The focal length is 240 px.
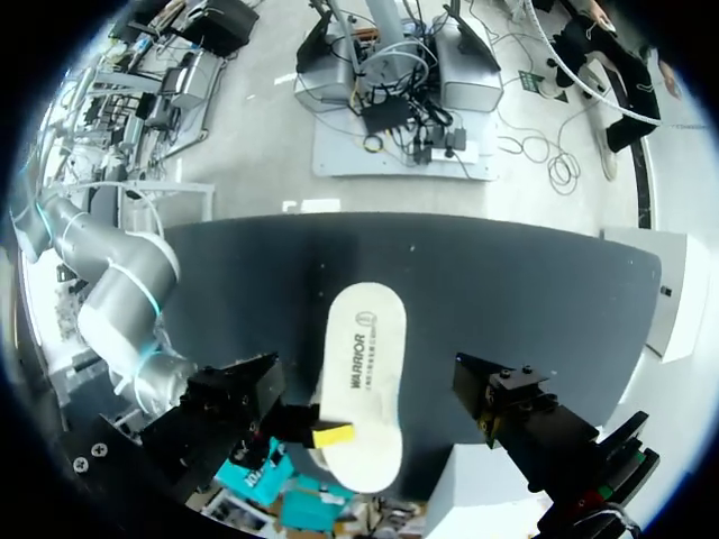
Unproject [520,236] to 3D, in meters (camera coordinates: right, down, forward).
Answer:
(0.196, -0.051, 0.252)

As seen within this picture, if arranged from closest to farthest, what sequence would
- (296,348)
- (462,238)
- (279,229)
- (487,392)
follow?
1. (487,392)
2. (462,238)
3. (279,229)
4. (296,348)

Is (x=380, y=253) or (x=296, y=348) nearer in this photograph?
(x=380, y=253)

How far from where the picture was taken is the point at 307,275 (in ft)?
1.106

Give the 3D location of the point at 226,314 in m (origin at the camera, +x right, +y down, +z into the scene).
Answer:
(-0.274, 0.076, 0.405)

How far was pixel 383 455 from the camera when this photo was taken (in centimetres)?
19.3

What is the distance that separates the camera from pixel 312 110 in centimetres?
85.3

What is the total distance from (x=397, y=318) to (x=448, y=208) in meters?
0.886

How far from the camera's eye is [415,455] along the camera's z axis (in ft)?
1.191

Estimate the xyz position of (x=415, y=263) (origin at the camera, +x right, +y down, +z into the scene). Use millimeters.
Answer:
(62, -16, 294)

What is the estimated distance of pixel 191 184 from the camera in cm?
105.9

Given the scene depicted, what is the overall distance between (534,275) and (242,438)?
332 millimetres

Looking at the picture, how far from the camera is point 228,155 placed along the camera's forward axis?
116.0cm

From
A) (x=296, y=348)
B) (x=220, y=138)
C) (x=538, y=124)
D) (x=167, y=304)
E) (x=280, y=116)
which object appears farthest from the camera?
(x=220, y=138)

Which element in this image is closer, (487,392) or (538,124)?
(487,392)

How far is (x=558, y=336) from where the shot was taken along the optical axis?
0.256 m

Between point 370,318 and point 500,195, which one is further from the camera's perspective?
point 500,195

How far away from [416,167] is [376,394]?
887mm

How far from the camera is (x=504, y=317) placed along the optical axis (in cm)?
27.6

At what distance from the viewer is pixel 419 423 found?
13.51 inches

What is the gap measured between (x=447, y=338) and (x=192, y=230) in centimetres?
51.5

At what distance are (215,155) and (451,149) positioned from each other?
4.664 feet

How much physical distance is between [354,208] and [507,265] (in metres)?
0.860
